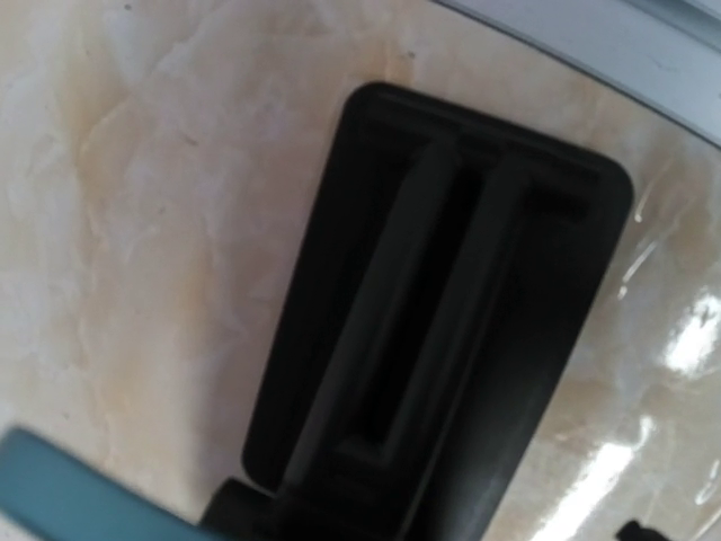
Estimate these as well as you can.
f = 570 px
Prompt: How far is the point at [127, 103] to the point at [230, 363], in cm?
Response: Looks like 8 centimetres.

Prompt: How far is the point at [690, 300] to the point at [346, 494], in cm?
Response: Looks like 9 centimetres.

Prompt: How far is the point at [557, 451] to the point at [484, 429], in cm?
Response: Looks like 2 centimetres.

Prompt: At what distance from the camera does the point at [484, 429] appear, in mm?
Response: The point at [484, 429] sits about 140 millimetres away.

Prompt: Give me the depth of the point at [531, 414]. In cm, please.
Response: It's about 14 centimetres away.

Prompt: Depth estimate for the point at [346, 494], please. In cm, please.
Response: Close to 10 centimetres.

